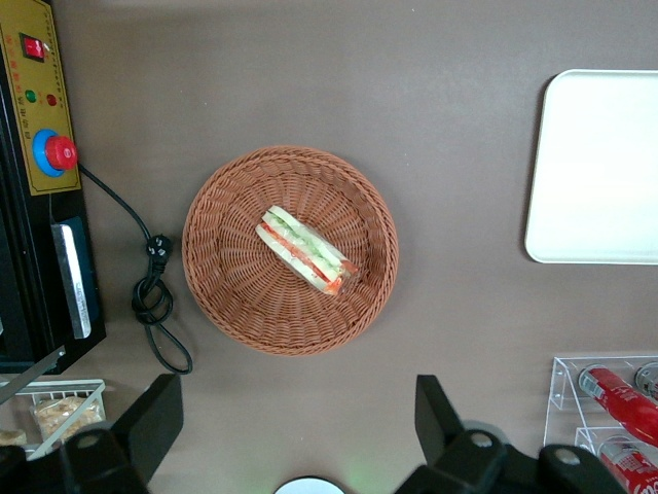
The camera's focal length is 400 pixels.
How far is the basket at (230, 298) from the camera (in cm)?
53.8
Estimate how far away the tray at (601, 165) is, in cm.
55.5
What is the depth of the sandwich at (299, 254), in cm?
50.0
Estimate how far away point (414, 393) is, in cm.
65.3
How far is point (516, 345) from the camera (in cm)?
63.1
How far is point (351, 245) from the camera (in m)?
0.579
